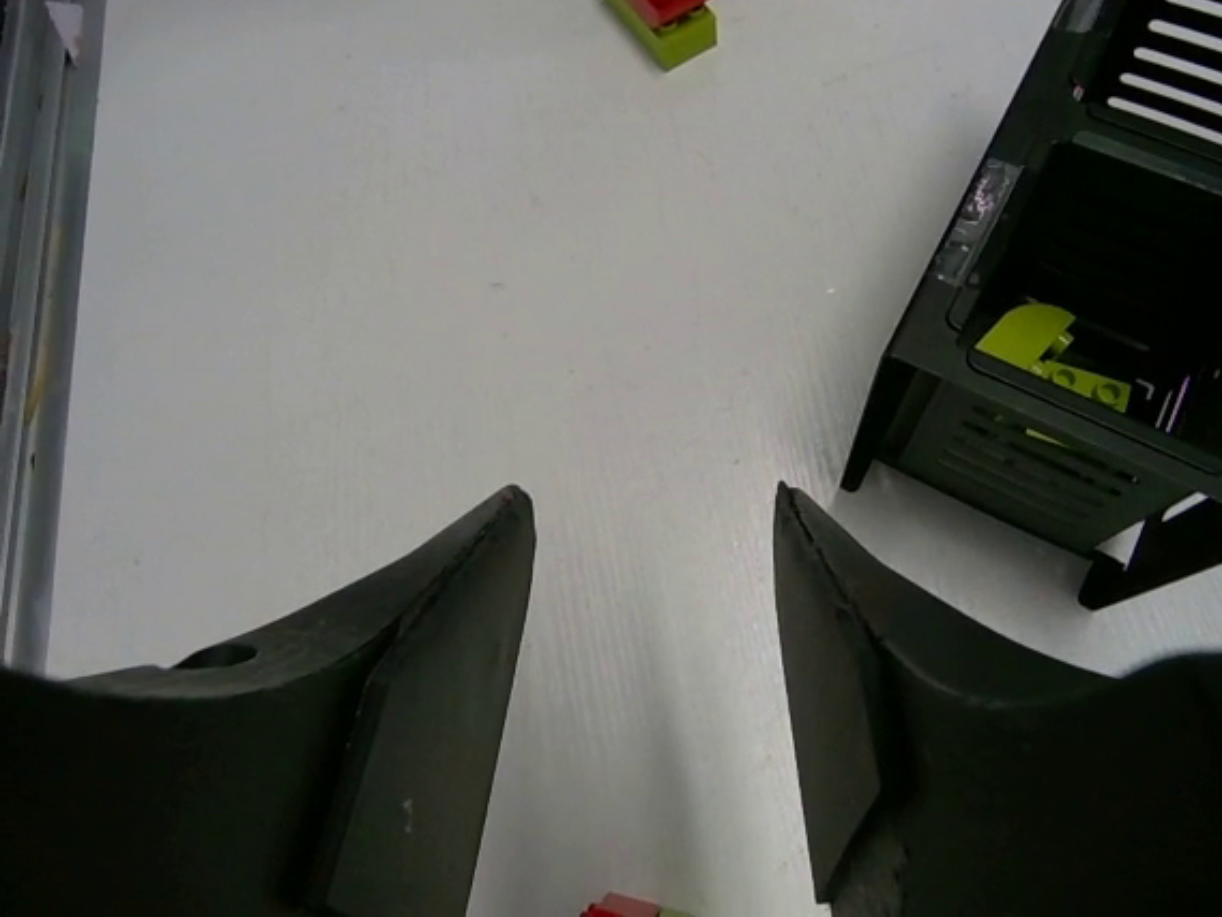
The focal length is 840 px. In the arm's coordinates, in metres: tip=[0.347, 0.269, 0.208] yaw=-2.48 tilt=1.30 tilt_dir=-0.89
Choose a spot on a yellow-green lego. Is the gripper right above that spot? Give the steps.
Yellow-green lego: at (684, 37)
Going straight down, the gripper lands at: (690, 654)
Error right in the image ≈ -0.005 m
Error up in the image ≈ 0.293 m
Image right, in the arm's axes = (cos(yaw), sin(yaw)) = (cos(-2.48), sin(-2.48)) = (-0.789, -0.614)
Image up, in the arm's axes = (-sin(yaw), cos(yaw)) = (0.614, -0.789)
Move = error right · image right + error up · image up = -0.005 · (-0.789, -0.614) + 0.293 · (0.614, -0.789) = (0.184, -0.228) m
Target = tip + move = (0.347, 0.269) + (0.184, -0.228) = (0.531, 0.041) m
Length of the move = √(0.184² + (-0.228)²) = 0.293 m
Lined up (within 0.02 m)? 0.293 ≥ 0.02, so no
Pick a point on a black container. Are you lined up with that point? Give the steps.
Black container: at (1171, 192)
Going straight down, the gripper lands at: (690, 654)
Error right in the image ≈ 0.143 m
Error up in the image ≈ 0.112 m
Image right, in the arm's axes = (cos(yaw), sin(yaw)) = (cos(-2.48), sin(-2.48)) = (-0.789, -0.614)
Image up, in the arm's axes = (-sin(yaw), cos(yaw)) = (0.614, -0.789)
Move = error right · image right + error up · image up = 0.143 · (-0.789, -0.614) + 0.112 · (0.614, -0.789) = (-0.044, -0.176) m
Target = tip + move = (0.347, 0.269) + (-0.044, -0.176) = (0.303, 0.093) m
Length of the move = √((-0.044)² + (-0.176)²) = 0.181 m
Lined up (within 0.02 m)? 0.181 ≥ 0.02, so no
